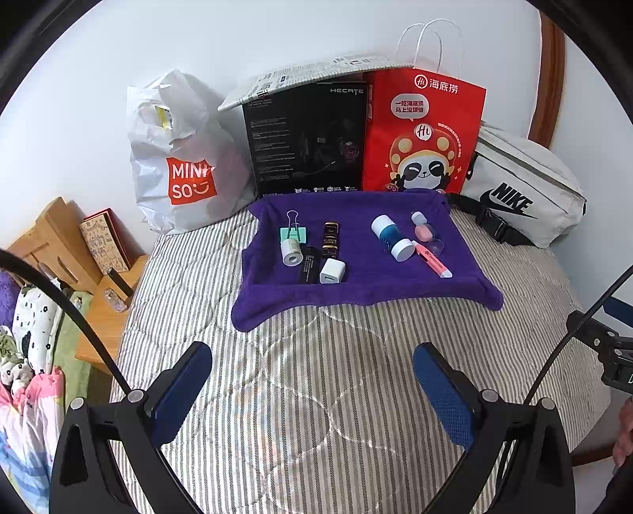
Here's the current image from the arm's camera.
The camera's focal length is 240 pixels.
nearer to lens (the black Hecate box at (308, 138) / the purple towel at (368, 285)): the purple towel
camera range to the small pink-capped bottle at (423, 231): 37.5 cm
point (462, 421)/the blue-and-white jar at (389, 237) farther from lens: the blue-and-white jar at (389, 237)
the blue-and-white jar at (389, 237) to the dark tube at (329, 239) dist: 9.5 cm
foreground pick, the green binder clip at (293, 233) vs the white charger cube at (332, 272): the white charger cube
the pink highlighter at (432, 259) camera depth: 34.5 cm
